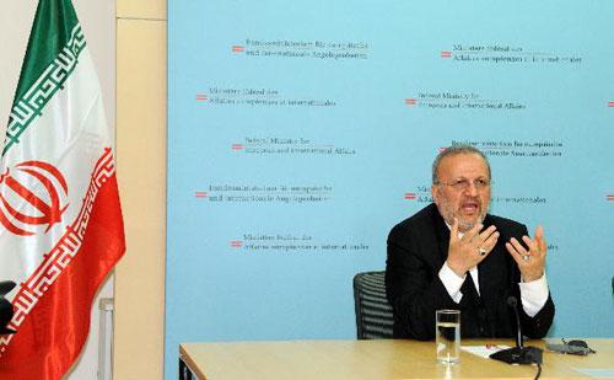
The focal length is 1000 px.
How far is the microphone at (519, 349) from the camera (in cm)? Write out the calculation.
Opposite edges: (514, 297), (514, 364)
Real size across the line of sight ≈ 22.3 cm
Size in pixels = 364 − 297 = 67 px
Distance = focal length × real size / size in pixels = 1000 × 22.3 / 67 = 332.8 cm
